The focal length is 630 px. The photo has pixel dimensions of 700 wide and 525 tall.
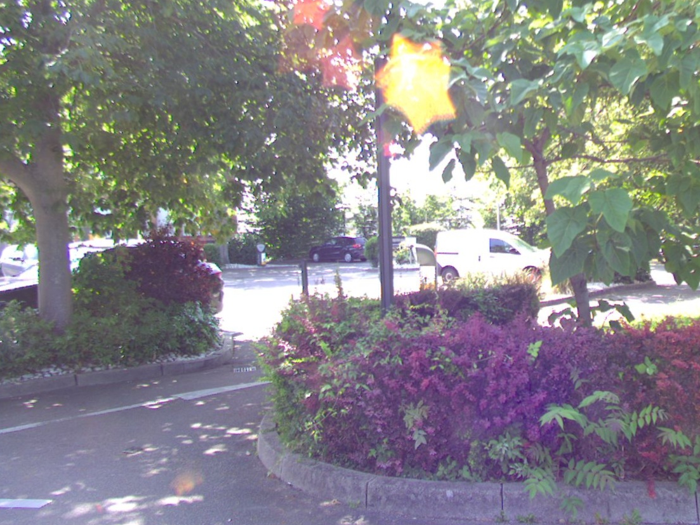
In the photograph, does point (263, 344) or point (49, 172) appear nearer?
point (49, 172)

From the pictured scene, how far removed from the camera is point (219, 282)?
10925 mm

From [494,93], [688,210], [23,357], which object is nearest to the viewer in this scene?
[494,93]

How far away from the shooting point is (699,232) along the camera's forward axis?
4202 mm

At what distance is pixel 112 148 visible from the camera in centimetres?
936

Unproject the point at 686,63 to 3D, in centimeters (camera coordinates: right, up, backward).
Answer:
(176, 101, -308)

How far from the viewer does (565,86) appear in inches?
137

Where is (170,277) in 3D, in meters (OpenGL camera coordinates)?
(-2.71, -0.20, -10.22)

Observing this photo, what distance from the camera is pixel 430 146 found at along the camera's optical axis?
354cm

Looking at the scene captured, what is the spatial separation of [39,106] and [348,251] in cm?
3001

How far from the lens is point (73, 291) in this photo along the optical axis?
9.59 m

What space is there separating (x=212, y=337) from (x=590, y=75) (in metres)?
7.96

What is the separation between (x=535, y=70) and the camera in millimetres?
3512

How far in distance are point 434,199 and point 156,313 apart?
34486mm

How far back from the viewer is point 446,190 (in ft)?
141

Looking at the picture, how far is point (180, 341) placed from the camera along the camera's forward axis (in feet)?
31.4

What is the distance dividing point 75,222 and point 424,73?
9454 millimetres

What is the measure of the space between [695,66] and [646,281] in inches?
634

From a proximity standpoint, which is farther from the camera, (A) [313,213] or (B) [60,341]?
(A) [313,213]

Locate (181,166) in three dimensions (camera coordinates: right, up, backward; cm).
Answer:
(-247, 142, -989)

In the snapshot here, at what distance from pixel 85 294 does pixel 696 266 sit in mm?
7996

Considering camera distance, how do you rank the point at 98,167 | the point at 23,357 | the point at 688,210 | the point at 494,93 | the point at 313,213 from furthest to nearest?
the point at 313,213 → the point at 98,167 → the point at 23,357 → the point at 688,210 → the point at 494,93

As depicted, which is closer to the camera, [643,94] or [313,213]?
[643,94]
